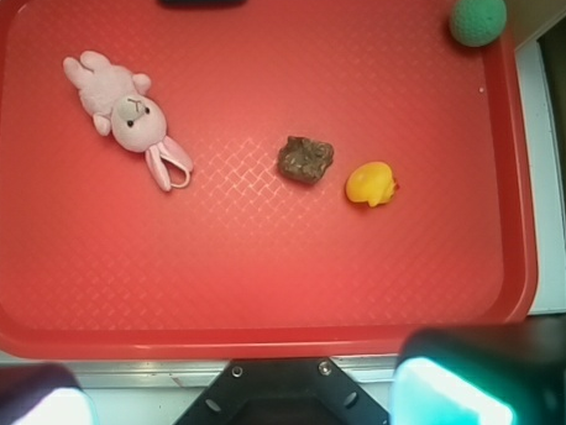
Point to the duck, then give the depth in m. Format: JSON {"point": [370, 184], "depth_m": 0.29}
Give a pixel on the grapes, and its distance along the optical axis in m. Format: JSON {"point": null, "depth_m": null}
